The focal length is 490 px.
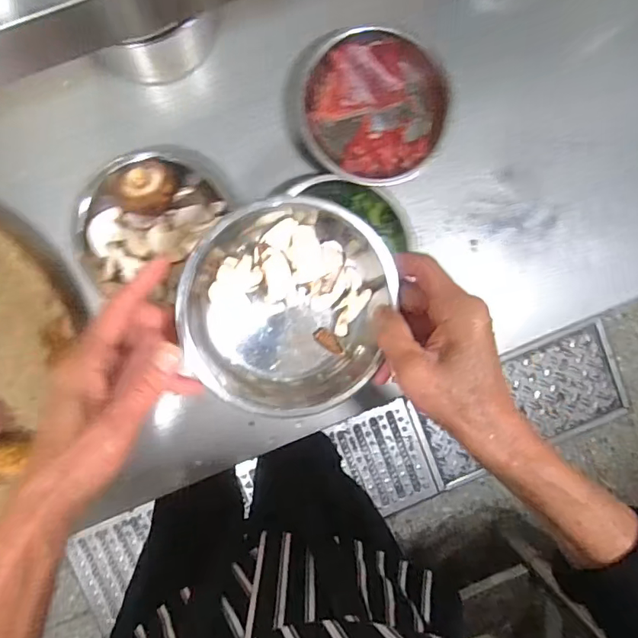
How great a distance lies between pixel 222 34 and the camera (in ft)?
1.534

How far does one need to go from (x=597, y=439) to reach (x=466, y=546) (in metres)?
0.466

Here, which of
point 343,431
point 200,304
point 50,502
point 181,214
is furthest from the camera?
point 343,431

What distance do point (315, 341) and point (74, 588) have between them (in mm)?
1280

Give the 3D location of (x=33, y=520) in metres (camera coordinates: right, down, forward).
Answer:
(-0.161, 0.114, 0.275)

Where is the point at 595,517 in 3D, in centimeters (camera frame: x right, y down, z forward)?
(17.0, 12.2, 31.7)

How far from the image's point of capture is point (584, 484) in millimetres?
322

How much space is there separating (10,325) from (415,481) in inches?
45.67

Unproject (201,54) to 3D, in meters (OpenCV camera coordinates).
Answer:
(-0.115, -0.259, 0.472)

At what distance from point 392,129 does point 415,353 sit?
0.923 ft

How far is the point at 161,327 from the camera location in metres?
0.354

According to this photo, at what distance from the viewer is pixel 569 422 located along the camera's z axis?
1.399 m

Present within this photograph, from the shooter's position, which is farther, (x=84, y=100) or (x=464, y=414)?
(x=84, y=100)

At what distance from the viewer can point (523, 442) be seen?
319 millimetres

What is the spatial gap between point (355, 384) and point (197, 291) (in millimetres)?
130

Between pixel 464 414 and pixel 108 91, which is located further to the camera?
pixel 108 91

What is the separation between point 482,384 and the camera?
0.313 metres

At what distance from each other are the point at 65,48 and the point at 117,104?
0.202 feet

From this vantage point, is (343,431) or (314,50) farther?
(343,431)

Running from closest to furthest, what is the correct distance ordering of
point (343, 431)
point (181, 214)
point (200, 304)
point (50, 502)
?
point (50, 502) → point (200, 304) → point (181, 214) → point (343, 431)

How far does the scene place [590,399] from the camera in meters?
1.408

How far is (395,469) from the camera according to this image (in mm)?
1354

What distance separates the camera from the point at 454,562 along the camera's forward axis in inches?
53.41
